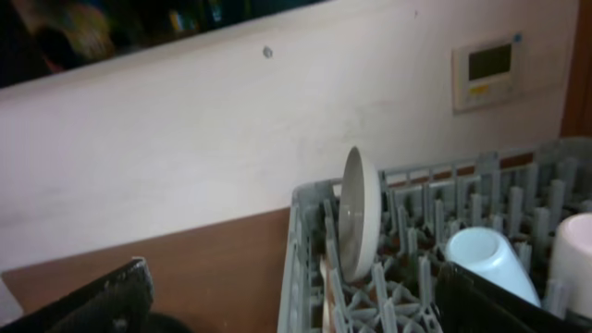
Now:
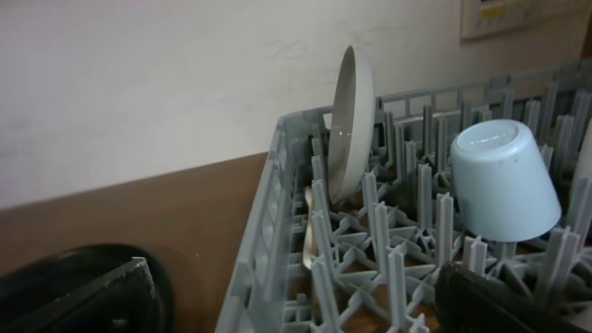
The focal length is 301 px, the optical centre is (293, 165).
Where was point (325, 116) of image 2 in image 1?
[334, 186]
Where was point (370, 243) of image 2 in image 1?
[379, 321]
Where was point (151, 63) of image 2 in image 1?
[176, 136]
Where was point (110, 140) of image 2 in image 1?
[136, 201]
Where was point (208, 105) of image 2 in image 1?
[227, 170]
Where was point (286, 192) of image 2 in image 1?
[303, 266]
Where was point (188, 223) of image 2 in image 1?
[213, 288]
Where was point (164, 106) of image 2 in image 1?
[186, 172]
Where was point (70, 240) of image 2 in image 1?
hidden
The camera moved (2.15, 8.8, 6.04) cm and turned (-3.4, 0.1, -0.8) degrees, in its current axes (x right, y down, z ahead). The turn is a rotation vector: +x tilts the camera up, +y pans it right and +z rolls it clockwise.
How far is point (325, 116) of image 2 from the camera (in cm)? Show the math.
Same point in image 1: (334, 186)
Lens distortion: small
Corrected for the turn = (334, 186) rotated by (3.4, -0.1, 0.8) degrees = (333, 169)
Parallax in y = 169 − 116 = 53 px
Pixels from centre = 169 − 165 = 4 px
Depth = (focal length × move down − pixels from centre × move ahead) / parallax = (301 × 8.8 − 4 × 6.04) / 53 = (2648.8 − 24.16) / 53 = 2624.64 / 53 = 49.5 cm
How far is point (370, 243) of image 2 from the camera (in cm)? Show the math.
Same point in image 1: (379, 321)
Lens distortion: small
Corrected for the turn = (379, 321) rotated by (3.4, -0.1, 0.8) degrees = (374, 300)
Parallax in y = 300 − 243 = 57 px
Pixels from centre = 300 − 165 = 135 px
Depth = (focal length × move down − pixels from centre × move ahead) / parallax = (301 × 8.8 − 135 × 6.04) / 57 = (2648.8 − 815.4) / 57 = 1833.4 / 57 = 32.2 cm
